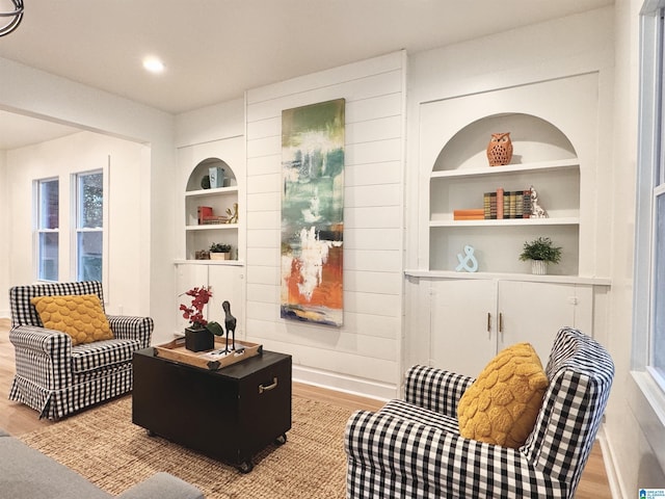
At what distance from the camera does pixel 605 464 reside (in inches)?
86.9

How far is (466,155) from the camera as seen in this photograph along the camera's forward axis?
3.08 m

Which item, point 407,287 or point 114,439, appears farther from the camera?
point 407,287

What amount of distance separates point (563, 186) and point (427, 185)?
94 cm

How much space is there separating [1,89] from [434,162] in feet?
11.7

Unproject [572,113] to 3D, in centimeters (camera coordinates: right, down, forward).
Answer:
(158, -89, 256)

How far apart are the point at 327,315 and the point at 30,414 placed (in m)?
2.27

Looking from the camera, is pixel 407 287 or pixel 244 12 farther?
pixel 407 287

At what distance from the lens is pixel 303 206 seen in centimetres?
345

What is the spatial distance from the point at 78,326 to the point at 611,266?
374cm

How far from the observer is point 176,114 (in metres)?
4.54

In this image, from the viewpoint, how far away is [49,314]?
9.59 feet

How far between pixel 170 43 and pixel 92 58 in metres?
0.80

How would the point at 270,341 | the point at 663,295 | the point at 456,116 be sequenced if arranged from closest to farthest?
the point at 663,295
the point at 456,116
the point at 270,341

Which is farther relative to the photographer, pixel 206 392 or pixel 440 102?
pixel 440 102

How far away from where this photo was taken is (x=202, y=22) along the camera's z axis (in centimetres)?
267

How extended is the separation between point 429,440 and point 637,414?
0.83 m

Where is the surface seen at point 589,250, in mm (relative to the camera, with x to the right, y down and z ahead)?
(1659, 3, 2514)

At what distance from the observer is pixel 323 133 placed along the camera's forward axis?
11.0 ft

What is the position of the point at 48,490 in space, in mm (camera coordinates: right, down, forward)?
(-723, 612, 991)

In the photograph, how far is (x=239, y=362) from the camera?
227 centimetres

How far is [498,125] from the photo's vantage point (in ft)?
9.72

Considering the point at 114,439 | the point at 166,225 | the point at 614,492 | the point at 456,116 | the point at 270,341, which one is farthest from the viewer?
the point at 166,225
